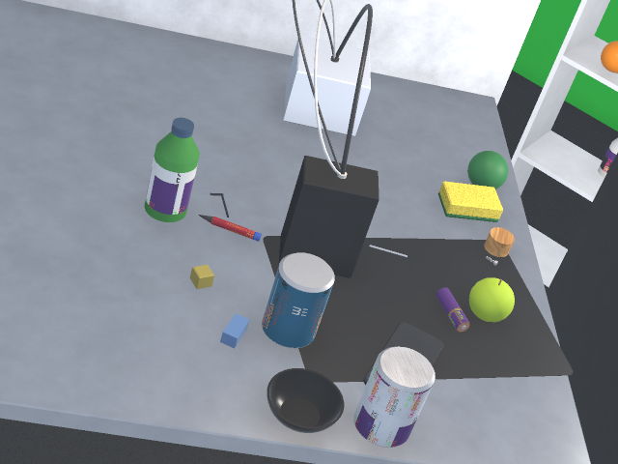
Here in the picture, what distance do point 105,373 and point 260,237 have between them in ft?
1.164

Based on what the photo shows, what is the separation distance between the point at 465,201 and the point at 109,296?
61.5 cm

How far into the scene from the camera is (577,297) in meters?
2.321

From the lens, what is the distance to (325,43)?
6.354ft

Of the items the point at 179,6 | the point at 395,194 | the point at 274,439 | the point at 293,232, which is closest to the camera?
the point at 274,439

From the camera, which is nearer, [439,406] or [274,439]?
[274,439]

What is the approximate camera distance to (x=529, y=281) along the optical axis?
5.696 ft

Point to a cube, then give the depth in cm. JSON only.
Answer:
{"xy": [202, 276], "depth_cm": 153.1}

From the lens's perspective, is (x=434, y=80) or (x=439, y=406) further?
(x=434, y=80)

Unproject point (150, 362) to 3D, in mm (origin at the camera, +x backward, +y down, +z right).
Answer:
(-1421, 162, -198)

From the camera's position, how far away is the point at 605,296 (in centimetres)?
219.2

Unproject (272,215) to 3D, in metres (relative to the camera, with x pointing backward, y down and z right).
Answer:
(-1.707, -0.025, -0.054)

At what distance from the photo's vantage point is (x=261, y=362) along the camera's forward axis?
1468 millimetres

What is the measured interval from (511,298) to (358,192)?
27.2 centimetres

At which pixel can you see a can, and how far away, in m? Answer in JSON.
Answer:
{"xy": [394, 396], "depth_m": 1.348}

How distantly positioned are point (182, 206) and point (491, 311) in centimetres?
46.2

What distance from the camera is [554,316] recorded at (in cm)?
242.1

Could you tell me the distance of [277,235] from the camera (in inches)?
65.88

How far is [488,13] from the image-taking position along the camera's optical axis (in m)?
2.031
